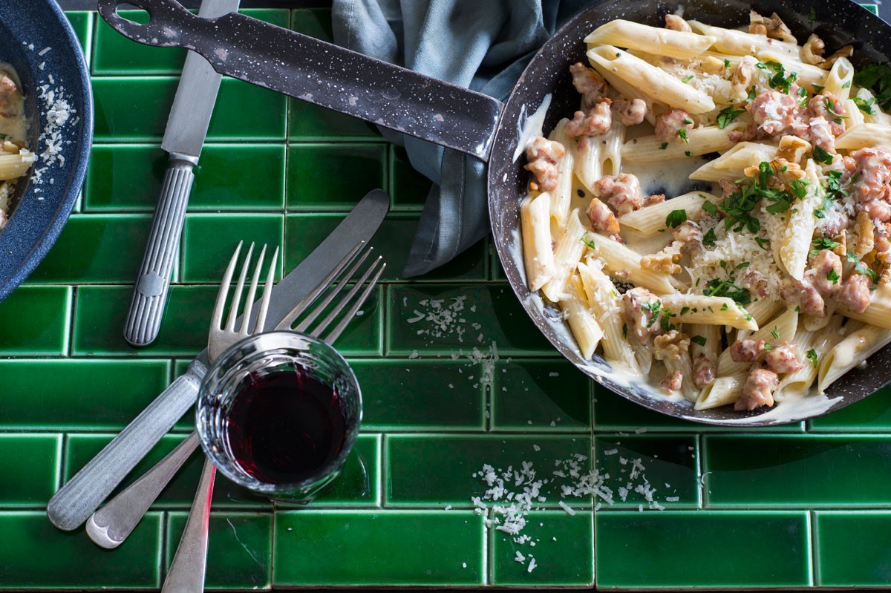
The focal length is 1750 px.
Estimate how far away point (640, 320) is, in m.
0.848
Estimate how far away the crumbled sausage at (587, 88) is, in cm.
86.8
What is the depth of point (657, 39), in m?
0.856
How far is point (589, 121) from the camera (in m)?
0.863
